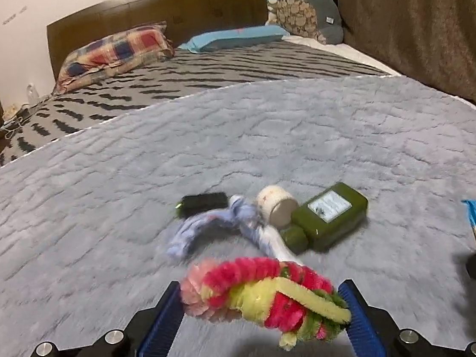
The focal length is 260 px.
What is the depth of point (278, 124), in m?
0.387
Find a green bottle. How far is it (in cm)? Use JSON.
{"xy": [326, 214], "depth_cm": 21.1}
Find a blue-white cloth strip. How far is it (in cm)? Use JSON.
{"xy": [245, 213], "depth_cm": 21.1}
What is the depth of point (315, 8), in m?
1.111
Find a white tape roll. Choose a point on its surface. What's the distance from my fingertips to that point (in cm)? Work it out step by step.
Where the fingertips would meet: pixel (262, 285), depth ≈ 13.1 cm
White tape roll: pixel (277, 205), depth ≈ 21.8 cm
Ahead = object depth - fingertip depth = 21.8 - 13.1 = 8.7 cm
Right of the fingertips ≈ 1.2 cm
Down from the fingertips ≈ -4.5 cm
Distance = √(ahead² + right² + down²) = √(8.7² + 1.2² + (-4.5)²) = 9.9 cm
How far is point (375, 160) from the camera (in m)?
0.307
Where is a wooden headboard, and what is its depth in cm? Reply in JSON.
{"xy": [160, 7], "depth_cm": 112.6}
